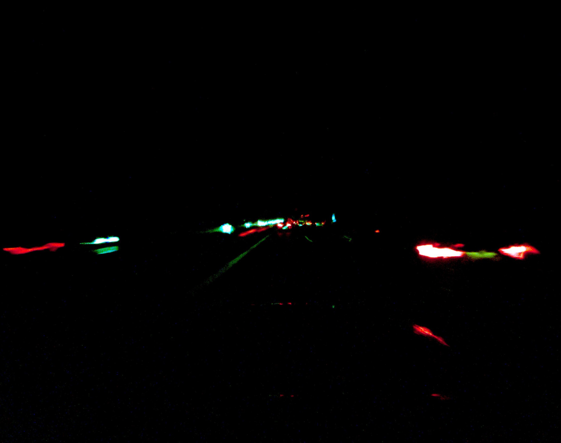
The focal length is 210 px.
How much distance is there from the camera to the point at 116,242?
80.3 feet

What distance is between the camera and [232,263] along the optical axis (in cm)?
785

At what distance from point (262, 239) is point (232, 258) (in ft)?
33.3

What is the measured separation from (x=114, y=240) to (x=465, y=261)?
31049 mm

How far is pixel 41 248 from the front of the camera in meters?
13.4

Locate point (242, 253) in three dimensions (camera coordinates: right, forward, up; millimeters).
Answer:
(-2048, 10176, -1575)

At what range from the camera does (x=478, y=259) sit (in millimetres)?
2463

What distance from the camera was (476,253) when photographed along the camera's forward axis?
2.49 metres

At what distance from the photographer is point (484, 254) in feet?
8.05

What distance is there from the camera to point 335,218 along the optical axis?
6521cm

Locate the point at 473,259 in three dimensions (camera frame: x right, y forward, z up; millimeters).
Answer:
(2261, 2516, -461)

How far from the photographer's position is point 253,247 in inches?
501

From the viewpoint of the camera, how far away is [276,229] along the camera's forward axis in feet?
97.4

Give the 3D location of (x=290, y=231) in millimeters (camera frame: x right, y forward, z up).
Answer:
(804, 29701, -1591)
